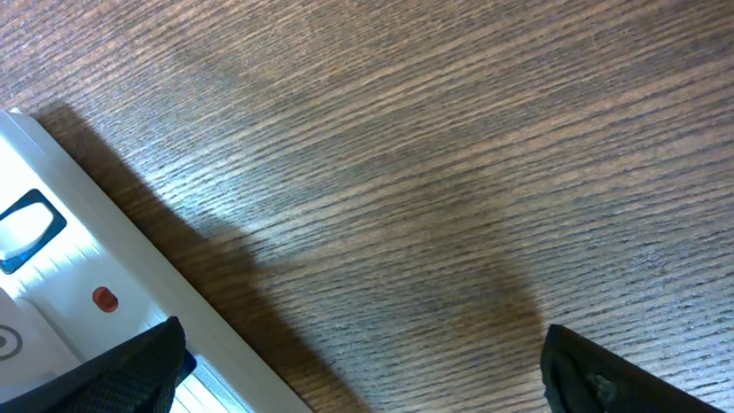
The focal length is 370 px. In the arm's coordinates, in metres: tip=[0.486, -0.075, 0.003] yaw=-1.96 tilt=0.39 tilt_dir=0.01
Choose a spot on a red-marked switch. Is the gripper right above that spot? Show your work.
Red-marked switch: pixel (104, 299)
Spot straight below the gripper: (369, 323)
Offset right in the picture ≈ -0.071 m
Offset up in the picture ≈ 0.009 m
Picture right, in the arm's axes = (cos(yaw), sin(yaw)) = (cos(-1.96), sin(-1.96)) = (-0.379, -0.925)
Picture up, in the arm's axes = (-sin(yaw), cos(yaw)) = (0.925, -0.379)
Move = offset right × picture right + offset up × picture up = -0.071 × (-0.379, -0.925) + 0.009 × (0.925, -0.379) = (0.035, 0.062) m
Target = tip + move = (0.486, -0.075) + (0.035, 0.062) = (0.521, -0.013) m
Length of the move = √(0.035² + 0.062²) = 0.071 m
Lined up (within 0.02 m)? 0.071 ≥ 0.02, so no
